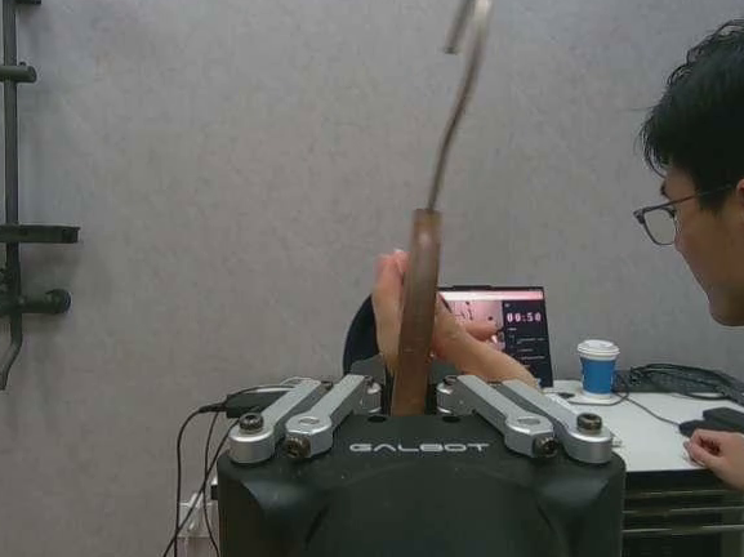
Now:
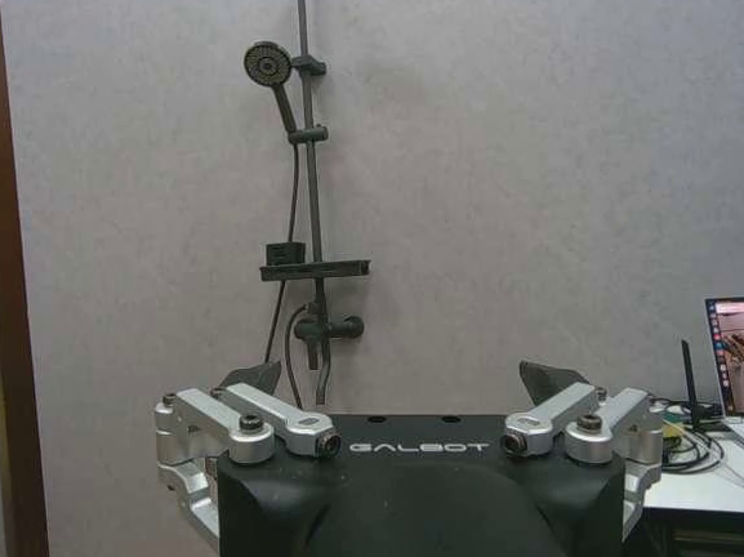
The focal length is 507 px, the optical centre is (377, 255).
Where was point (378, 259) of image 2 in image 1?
[91, 227]
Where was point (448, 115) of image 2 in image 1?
[182, 79]
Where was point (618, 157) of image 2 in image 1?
[347, 148]
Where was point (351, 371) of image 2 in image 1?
[51, 353]
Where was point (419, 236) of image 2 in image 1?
[141, 206]
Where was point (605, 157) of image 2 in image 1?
[335, 146]
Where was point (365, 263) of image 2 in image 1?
[74, 230]
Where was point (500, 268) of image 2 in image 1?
[226, 247]
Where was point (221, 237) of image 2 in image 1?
out of view
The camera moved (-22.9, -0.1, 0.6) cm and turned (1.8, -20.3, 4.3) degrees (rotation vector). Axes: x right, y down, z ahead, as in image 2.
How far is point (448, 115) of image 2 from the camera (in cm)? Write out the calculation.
Match in image 1: (182, 79)
Lens distortion: small
Without the rotation = (182, 79) rotated by (-1.8, 20.3, -4.3) degrees = (360, 116)
Disparity in x = 360 - 448 = -88 px
Pixels from centre = 360 - 377 = -17 px
Depth = (focal length * move right - pixels from centre * move ahead) / disparity = (507 * (-22.9) - (-17) * 0.6) / (-88) = (-11610.3 - (-10.2)) / (-88) = -11600.1 / (-88) = 131.8 cm
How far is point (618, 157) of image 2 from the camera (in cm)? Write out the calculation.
Match in image 1: (347, 148)
Lens distortion: small
Without the rotation = (347, 148) rotated by (-1.8, 20.3, -4.3) degrees = (523, 156)
Disparity in x = 523 - 618 = -95 px
Pixels from centre = 523 - 377 = 146 px
Depth = (focal length * move right - pixels from centre * move ahead) / disparity = (507 * (-22.9) - 146 * 0.6) / (-95) = (-11610.3 - 87.6) / (-95) = -11697.9 / (-95) = 123.1 cm
